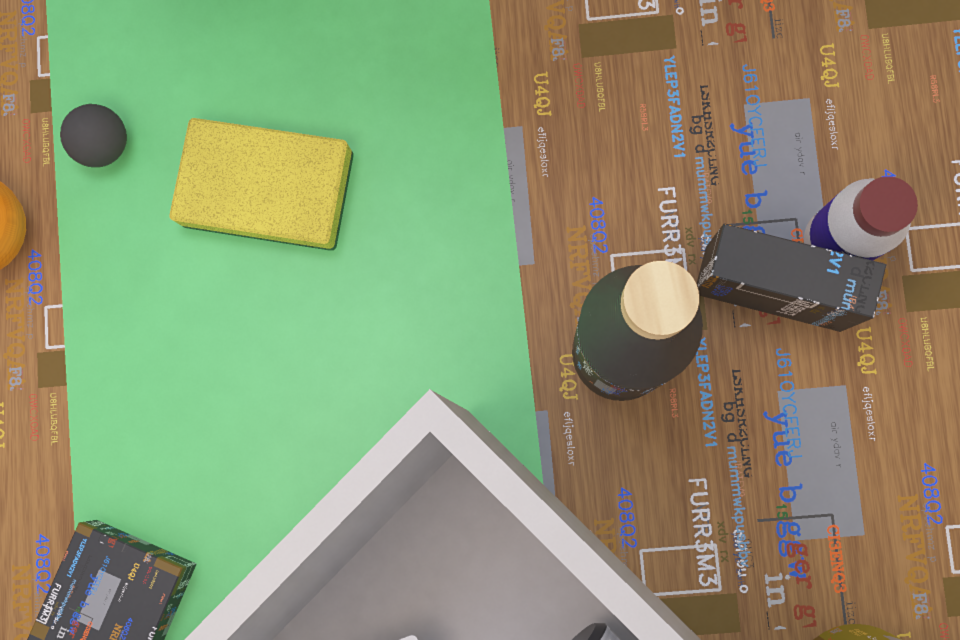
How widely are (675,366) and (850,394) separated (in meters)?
0.193

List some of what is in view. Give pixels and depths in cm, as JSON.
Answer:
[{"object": "box", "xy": [790, 278], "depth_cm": 58.5}]

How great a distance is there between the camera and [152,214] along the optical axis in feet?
2.241

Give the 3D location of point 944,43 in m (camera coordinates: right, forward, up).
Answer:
(0.292, 0.666, 0.174)

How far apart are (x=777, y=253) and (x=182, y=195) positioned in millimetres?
358

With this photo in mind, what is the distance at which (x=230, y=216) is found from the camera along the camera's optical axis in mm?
653

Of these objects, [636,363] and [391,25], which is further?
[391,25]

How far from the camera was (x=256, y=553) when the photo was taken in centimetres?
65.2

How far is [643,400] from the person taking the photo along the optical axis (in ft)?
2.131

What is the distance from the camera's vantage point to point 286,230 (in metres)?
0.650

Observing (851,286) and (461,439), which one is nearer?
(461,439)

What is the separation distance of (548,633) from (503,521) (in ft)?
0.232

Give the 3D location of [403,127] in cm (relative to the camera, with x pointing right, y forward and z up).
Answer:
(-4.9, 68.0, 12.3)

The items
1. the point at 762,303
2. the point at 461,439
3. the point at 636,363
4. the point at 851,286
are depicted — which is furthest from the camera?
the point at 762,303

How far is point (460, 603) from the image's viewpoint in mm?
638

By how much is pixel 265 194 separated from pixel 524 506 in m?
0.311

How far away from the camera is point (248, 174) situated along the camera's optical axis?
0.656 meters

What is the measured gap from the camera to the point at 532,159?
67.3 centimetres
